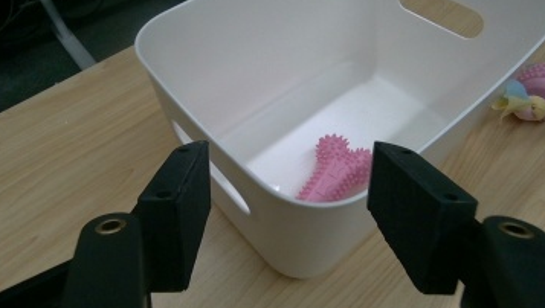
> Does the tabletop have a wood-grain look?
Yes, the tabletop has a light wood-grain look.
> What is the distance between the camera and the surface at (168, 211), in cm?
7.0
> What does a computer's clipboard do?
It temporarily holds copied or cut content so that it can be pasted somewhere else.
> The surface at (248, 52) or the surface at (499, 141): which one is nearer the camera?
surface at (248, 52)
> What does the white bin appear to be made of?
It appears to be made of smooth plastic.
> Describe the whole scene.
A white bin with rounded corners and handle openings sits on a light wood-look surface, with a pink spiky object inside it. Two dark gripper fingers reach in from the bottom corners of the view. Some colourful items, partly cut off, lie at the right edge, and a dark floor area shows at the upper left.
